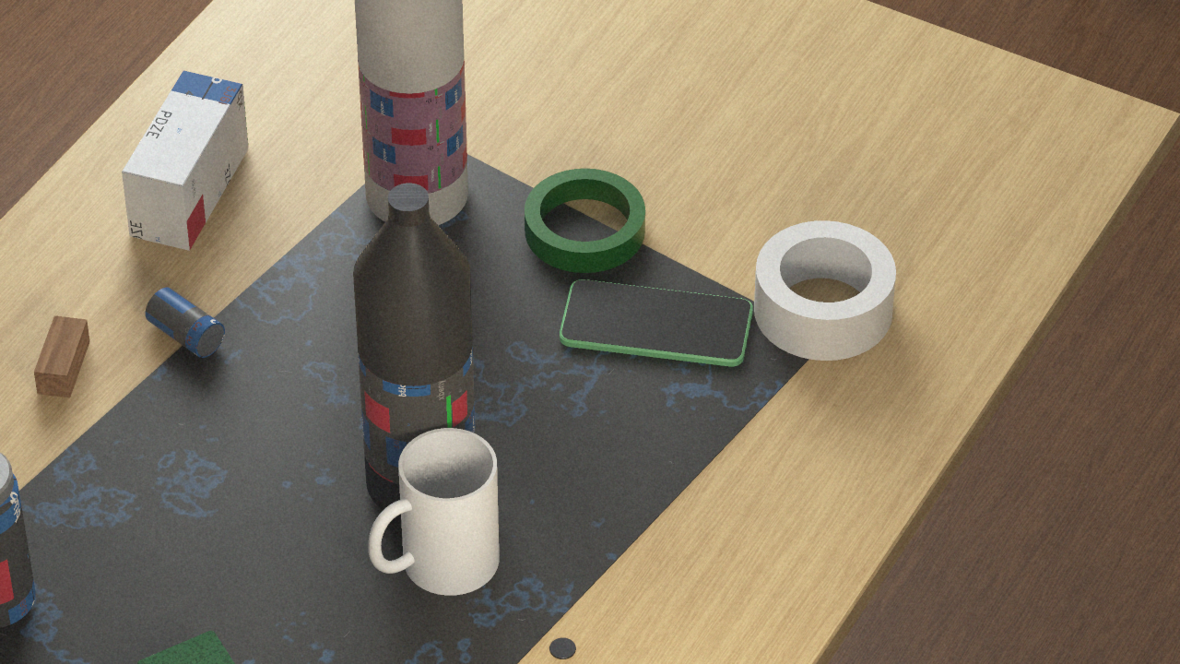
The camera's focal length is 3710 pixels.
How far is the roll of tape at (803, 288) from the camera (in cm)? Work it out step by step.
Actual span ≈ 11.3 cm
Edges: (755, 284), (893, 296)
Span in the image = sqrt((893 - 755)^2 + (296 - 284)^2) = 139 px
Depth = focal length * actual span / span in the image = 3710 * 11.3 / 139 = 301.6 cm
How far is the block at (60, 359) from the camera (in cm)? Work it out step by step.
Actual span ≈ 6.9 cm
Edges: (48, 395), (75, 318)
Span in the image = sqrt((75 - 48)^2 + (395 - 318)^2) = 82 px
Depth = focal length * actual span / span in the image = 3710 * 6.9 / 82 = 312.2 cm
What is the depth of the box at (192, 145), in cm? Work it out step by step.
Actual span ≈ 15.6 cm
Edges: (139, 238), (230, 81)
Span in the image = sqrt((230 - 139)^2 + (238 - 81)^2) = 181 px
Depth = focal length * actual span / span in the image = 3710 * 15.6 / 181 = 319.8 cm
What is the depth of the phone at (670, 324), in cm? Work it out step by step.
Actual span ≈ 15.3 cm
Edges: (565, 311), (748, 334)
Span in the image = sqrt((748 - 565)^2 + (334 - 311)^2) = 184 px
Depth = focal length * actual span / span in the image = 3710 * 15.3 / 184 = 308.5 cm
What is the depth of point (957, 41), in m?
3.316
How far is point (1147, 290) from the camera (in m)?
4.193
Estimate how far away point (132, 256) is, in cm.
312.3
